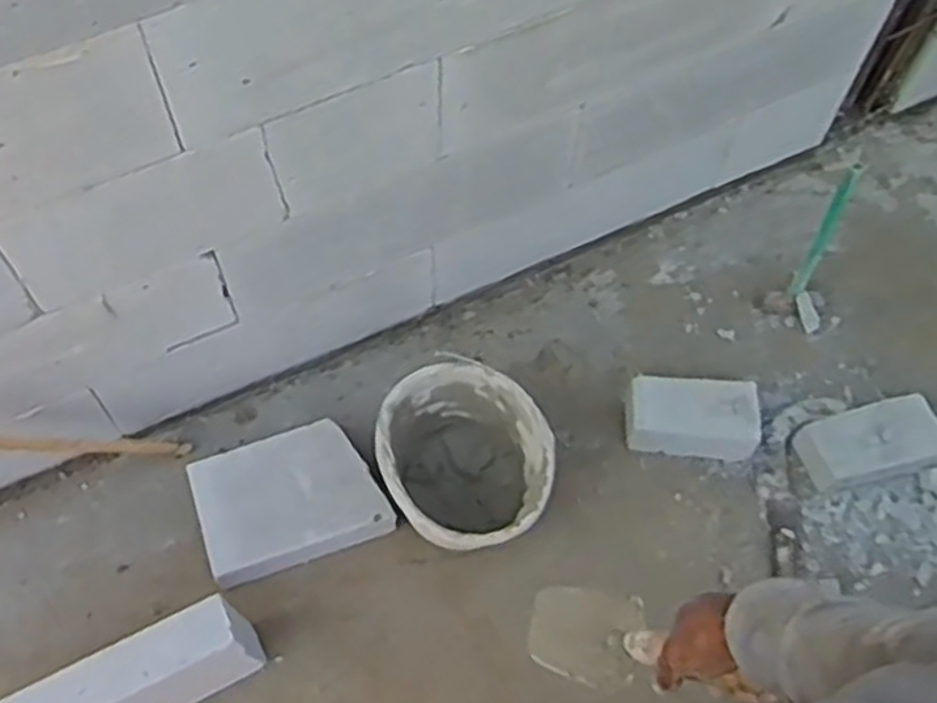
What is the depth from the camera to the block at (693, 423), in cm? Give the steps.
Edge pixels: (625, 413), (761, 422)
Actual span parallel to the image plane ~ 22.8 cm
Span in the image = sqrt((761 - 625)**2 + (422 - 413)**2) = 136 px
Focal length ~ 910 px
Depth = focal length * actual span / span in the image = 910 * 22.8 / 136 = 152.6 cm
